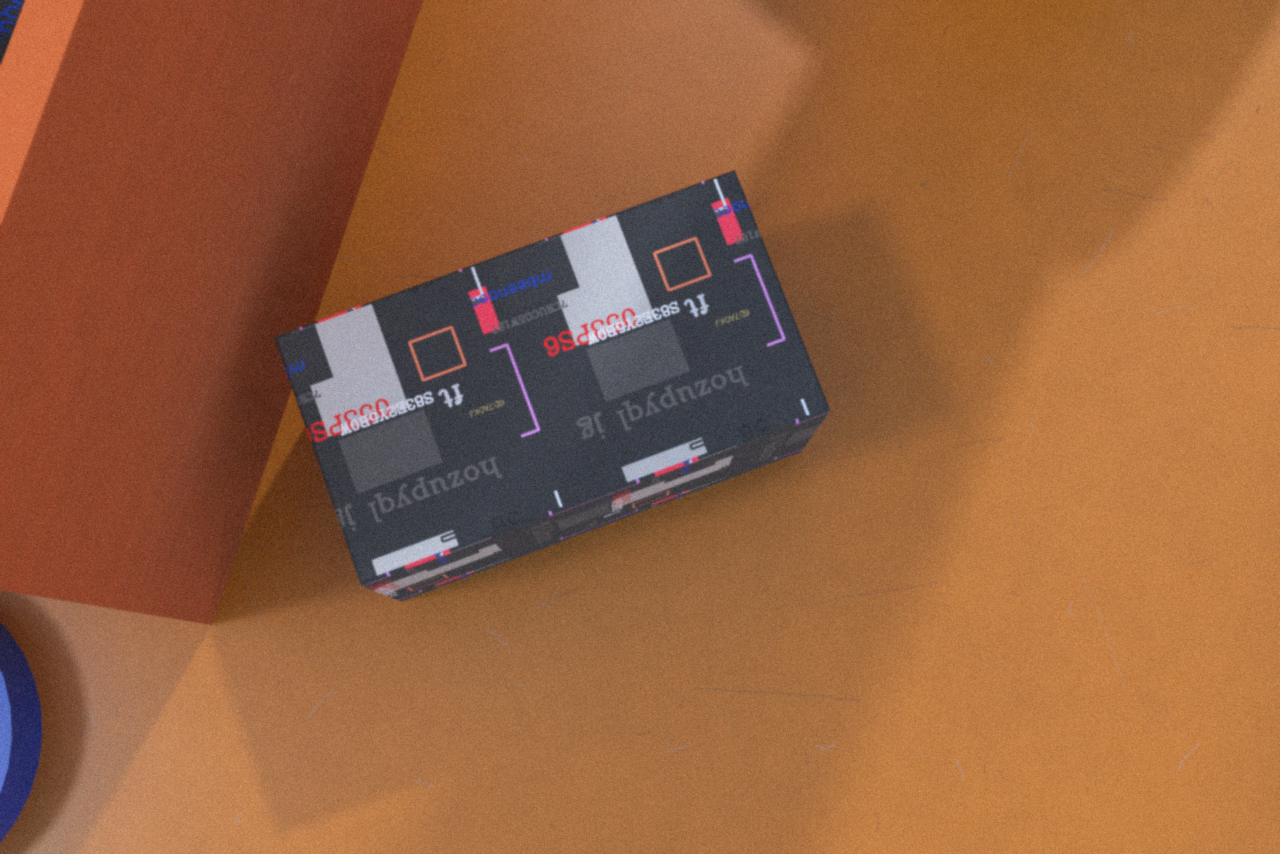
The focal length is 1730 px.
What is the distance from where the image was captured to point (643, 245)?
1.399ft

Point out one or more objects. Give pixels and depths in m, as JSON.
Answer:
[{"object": "box", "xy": [554, 389], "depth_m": 0.421}]

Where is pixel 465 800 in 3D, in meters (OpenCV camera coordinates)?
(-0.048, 0.103, 0.479)

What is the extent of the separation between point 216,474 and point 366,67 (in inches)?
4.68

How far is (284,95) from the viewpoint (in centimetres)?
40.6

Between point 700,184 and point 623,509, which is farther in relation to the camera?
point 623,509

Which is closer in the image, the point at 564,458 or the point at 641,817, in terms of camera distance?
the point at 564,458

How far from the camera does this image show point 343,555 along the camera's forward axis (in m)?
0.489

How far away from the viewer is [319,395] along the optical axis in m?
0.420

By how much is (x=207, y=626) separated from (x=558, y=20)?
204 millimetres

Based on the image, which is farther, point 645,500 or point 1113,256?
point 1113,256

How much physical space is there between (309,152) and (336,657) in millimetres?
142

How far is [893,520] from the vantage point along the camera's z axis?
0.492 metres

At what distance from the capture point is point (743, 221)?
0.427 metres

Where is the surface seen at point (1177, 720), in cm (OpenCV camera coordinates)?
(15.0, 8.2, 48.3)

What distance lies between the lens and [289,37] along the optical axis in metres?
0.397

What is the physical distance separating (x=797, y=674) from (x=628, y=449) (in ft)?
0.339

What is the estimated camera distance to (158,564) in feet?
1.371
